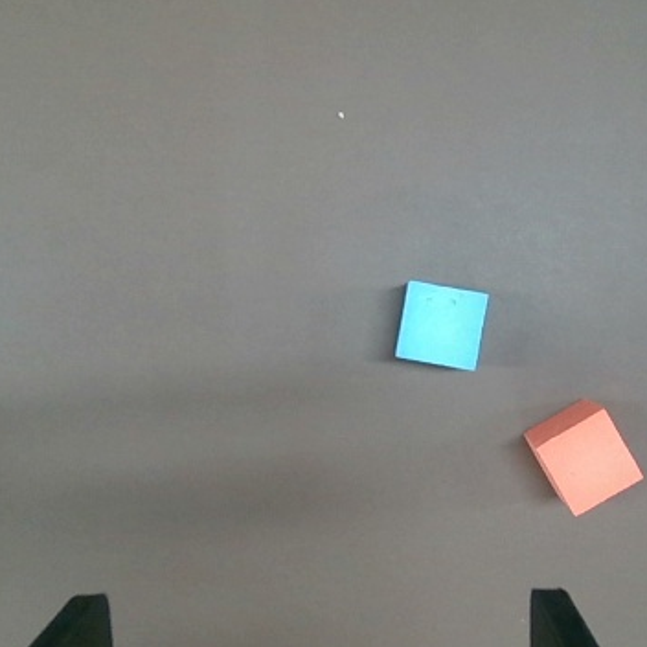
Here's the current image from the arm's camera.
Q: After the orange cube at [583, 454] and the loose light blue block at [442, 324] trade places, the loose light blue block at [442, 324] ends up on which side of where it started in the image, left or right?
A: right
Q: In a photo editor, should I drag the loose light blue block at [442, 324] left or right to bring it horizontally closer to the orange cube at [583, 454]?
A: right
